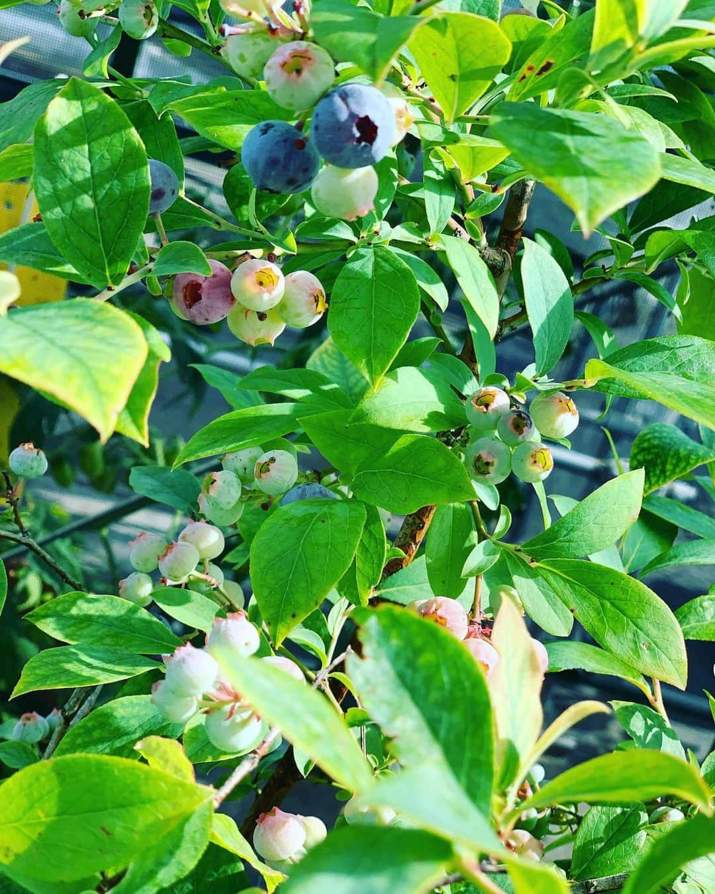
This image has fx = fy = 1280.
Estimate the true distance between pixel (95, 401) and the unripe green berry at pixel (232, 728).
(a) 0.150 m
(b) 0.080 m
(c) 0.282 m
(b) 0.080 m
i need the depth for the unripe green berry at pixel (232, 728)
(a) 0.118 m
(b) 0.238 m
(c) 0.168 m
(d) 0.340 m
(b) 0.238 m
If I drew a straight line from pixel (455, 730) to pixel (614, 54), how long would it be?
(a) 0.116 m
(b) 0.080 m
(a) 0.116 m
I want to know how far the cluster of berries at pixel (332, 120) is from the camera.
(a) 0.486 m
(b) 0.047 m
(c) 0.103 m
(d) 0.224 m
(d) 0.224 m
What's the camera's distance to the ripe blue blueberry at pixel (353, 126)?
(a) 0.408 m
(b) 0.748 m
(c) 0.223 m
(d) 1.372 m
(c) 0.223 m
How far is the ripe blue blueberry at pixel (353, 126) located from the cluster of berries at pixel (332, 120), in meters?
0.004 m.
